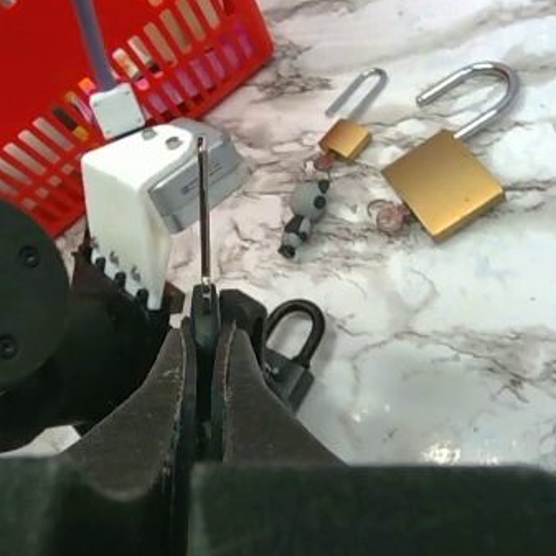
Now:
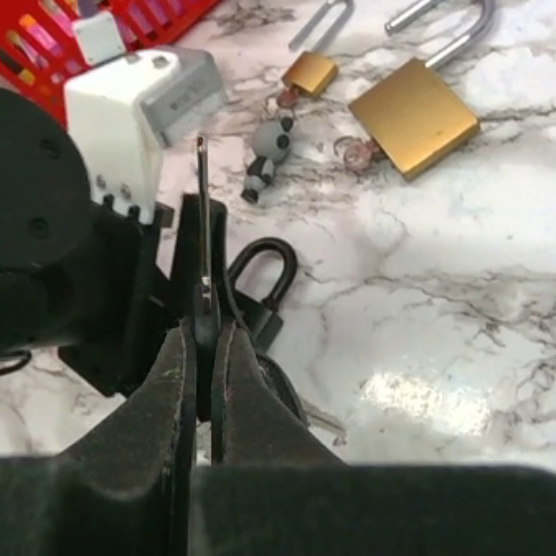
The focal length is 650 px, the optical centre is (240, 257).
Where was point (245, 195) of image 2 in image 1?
[282, 250]
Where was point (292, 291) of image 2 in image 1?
[323, 345]
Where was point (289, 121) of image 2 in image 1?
[326, 183]
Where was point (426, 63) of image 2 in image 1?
[455, 134]
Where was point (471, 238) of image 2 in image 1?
[496, 299]
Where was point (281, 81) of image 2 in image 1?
[318, 145]
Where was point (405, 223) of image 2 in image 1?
[433, 282]
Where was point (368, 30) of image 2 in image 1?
[400, 101]
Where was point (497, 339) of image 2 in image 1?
[520, 394]
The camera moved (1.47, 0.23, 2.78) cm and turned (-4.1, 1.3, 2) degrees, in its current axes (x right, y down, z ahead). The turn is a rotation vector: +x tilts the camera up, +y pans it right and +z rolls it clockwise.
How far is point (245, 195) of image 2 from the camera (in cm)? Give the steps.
Match in image 1: (282, 250)
Lens distortion: small
With the camera's turn undone = (282, 250) rotated by (4.1, -1.3, -2) degrees = (266, 202)
Parallax in x = 266 − 245 = 21 px
Pixels from centre = 266 − 240 = 26 px
Depth = (focal length × move right − pixels from centre × move ahead) ÷ parallax = (650 × 1.47 − 26 × 2.78) ÷ 21 = (955.5 − 72.28) ÷ 21 = 883.22 ÷ 21 = 42.1 cm
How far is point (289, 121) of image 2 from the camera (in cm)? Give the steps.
Match in image 1: (326, 183)
Lens distortion: small
With the camera's turn undone = (326, 183) rotated by (4.1, -1.3, -2) degrees = (308, 133)
Parallax in x = 308 − 289 = 19 px
Pixels from centre = 308 − 240 = 68 px
Depth = (focal length × move right − pixels from centre × move ahead) ÷ parallax = (650 × 1.47 − 68 × 2.78) ÷ 19 = (955.5 − 189.04) ÷ 19 = 766.46 ÷ 19 = 40.3 cm
